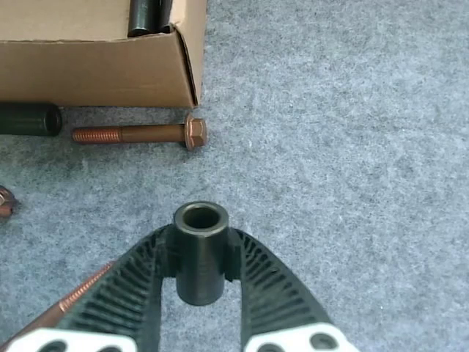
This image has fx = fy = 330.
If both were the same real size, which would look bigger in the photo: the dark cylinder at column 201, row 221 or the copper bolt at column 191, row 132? The dark cylinder.
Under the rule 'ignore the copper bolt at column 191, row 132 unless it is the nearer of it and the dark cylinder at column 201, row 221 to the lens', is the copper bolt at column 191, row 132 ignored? Yes.
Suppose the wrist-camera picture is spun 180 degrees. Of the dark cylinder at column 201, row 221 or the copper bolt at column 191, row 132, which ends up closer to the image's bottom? The copper bolt.
